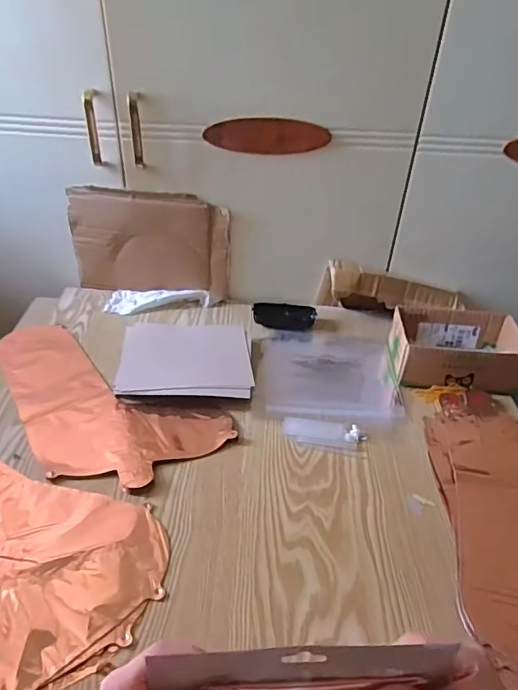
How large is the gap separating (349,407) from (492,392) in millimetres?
233

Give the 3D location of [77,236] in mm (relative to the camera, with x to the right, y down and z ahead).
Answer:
(-330, -185, 957)

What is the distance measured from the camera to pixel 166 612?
1.495 ft

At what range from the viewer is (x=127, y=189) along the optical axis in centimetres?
90.5

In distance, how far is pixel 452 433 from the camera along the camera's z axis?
2.284ft

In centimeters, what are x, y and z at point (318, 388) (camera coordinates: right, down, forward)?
(9.2, 7.4, 78.5)

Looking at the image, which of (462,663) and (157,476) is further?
(157,476)

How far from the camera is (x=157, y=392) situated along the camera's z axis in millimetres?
741

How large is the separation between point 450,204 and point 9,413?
2.585 feet

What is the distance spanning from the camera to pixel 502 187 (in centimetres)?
91.3

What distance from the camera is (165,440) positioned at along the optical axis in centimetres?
65.6

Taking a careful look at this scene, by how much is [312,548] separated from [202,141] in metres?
0.66

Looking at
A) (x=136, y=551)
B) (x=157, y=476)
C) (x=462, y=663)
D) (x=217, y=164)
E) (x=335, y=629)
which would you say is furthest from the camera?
(x=217, y=164)

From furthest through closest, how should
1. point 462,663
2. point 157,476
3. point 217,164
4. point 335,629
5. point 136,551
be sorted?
point 217,164
point 157,476
point 136,551
point 335,629
point 462,663

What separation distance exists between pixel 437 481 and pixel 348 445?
0.397ft

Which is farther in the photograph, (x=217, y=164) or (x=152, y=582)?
(x=217, y=164)

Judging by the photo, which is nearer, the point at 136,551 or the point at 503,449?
the point at 136,551

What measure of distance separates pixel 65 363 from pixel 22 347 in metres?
0.09

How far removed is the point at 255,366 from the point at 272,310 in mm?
157

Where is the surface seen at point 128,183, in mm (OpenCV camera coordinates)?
(-219, -259, 900)

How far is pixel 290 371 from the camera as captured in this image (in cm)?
80.9

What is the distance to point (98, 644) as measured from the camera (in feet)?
1.39

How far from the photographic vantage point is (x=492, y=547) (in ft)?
1.75
